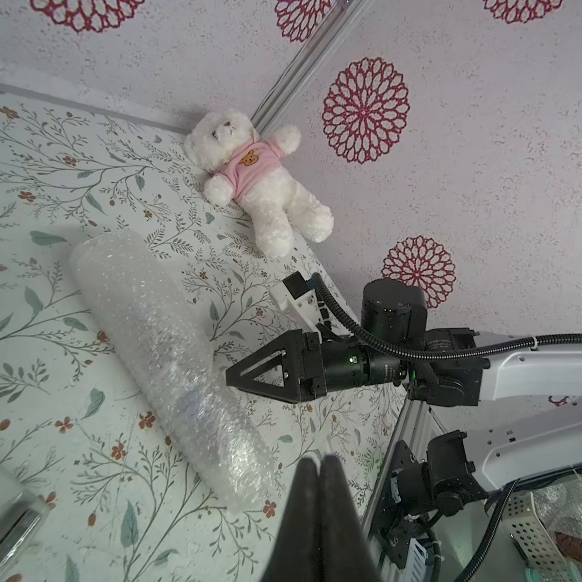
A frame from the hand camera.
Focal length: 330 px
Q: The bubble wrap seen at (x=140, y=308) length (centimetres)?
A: approx. 29.6 cm
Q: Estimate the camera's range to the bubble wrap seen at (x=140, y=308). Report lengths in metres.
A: approx. 0.330 m
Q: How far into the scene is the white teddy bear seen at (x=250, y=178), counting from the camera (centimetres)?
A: approx. 61.0 cm
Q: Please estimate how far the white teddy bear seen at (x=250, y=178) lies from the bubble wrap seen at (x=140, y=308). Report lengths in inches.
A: approx. 13.9 in
